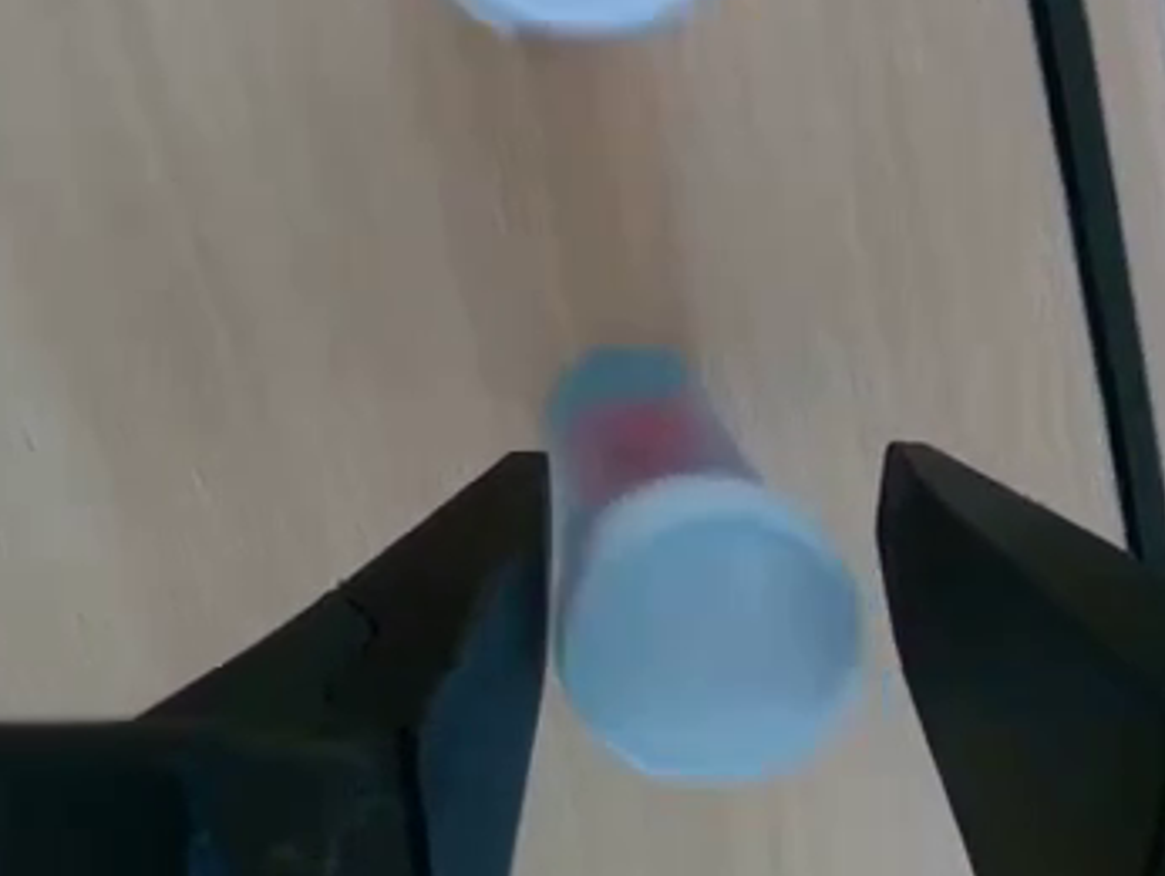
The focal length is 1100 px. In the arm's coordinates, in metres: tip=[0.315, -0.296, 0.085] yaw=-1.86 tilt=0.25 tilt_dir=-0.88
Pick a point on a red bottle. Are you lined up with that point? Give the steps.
Red bottle: at (695, 608)
Spot straight below the gripper: (720, 490)
Error right in the image ≈ -0.007 m
Error up in the image ≈ -0.003 m
Image right, in the arm's axes = (cos(yaw), sin(yaw)) = (cos(-1.86), sin(-1.86)) = (-0.285, -0.958)
Image up, in the arm's axes = (-sin(yaw), cos(yaw)) = (0.958, -0.285)
Move = error right × image right + error up × image up = -0.007 × (-0.285, -0.958) + (-0.003) × (0.958, -0.285) = (-0.001, 0.008) m
Target = tip + move = (0.315, -0.296) + (-0.001, 0.008) = (0.314, -0.288) m
Distance to move = √((-0.001)² + 0.008²) = 0.008 m
Lined up (within 0.02 m)? 0.008 < 0.02, so yes
